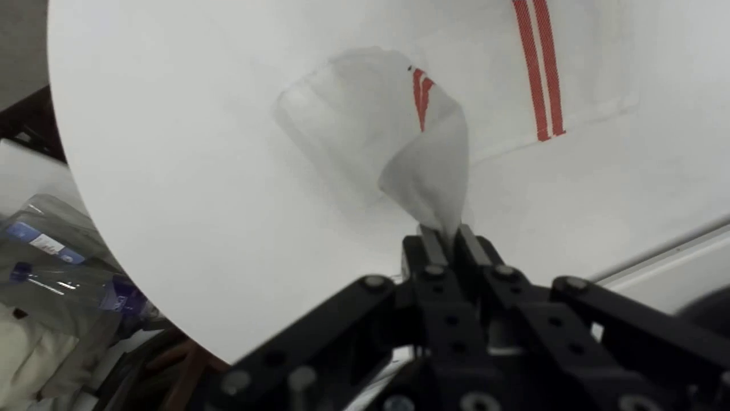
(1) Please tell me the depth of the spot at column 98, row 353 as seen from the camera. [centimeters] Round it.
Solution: Around 79 cm.
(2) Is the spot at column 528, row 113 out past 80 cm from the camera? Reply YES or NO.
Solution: NO.
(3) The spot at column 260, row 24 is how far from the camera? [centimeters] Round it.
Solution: Around 38 cm.
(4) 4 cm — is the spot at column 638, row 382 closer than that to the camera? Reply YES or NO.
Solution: NO.
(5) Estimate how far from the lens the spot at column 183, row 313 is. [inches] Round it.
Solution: Around 24 in.
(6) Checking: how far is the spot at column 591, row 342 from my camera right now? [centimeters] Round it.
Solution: Around 9 cm.
